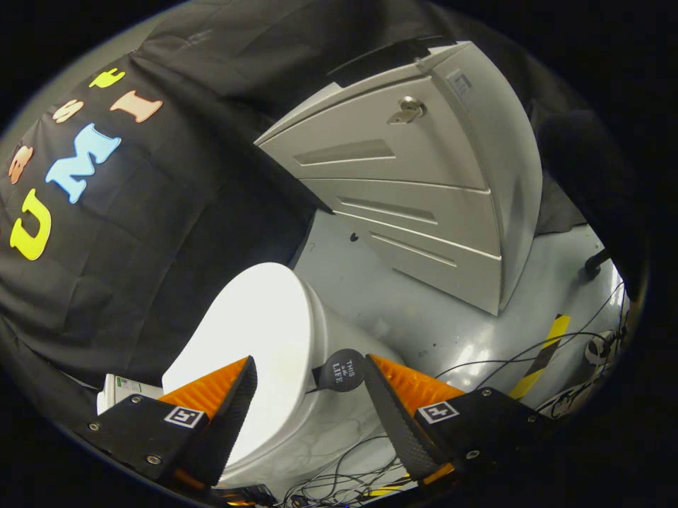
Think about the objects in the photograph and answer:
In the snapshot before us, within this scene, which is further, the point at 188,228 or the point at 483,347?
the point at 188,228

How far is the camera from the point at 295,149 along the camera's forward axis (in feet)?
0.907

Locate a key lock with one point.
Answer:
[412, 107]

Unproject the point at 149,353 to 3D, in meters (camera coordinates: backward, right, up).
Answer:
(-0.672, -0.828, -0.507)

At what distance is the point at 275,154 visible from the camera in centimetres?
32.9

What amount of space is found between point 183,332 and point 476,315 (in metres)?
1.078

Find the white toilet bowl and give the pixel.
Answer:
(312, 424)

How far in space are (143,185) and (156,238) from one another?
254 mm

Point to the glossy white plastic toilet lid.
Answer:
(256,331)

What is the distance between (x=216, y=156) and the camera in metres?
0.798

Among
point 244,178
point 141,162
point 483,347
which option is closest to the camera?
point 483,347

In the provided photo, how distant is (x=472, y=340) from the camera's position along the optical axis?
0.415m

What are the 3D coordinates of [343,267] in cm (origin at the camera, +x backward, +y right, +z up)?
(-78.6, 1.6, -5.3)

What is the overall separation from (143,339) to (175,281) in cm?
35.8

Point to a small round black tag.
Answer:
[340,371]

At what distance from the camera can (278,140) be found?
27.2 centimetres

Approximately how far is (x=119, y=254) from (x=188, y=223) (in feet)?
1.089

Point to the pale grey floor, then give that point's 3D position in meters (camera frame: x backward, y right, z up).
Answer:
[419,311], at (-0.539, 0.205, -0.161)

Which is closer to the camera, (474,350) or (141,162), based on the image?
(474,350)

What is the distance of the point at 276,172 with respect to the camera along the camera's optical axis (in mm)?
977

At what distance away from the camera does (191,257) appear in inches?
31.38

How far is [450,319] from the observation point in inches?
18.90
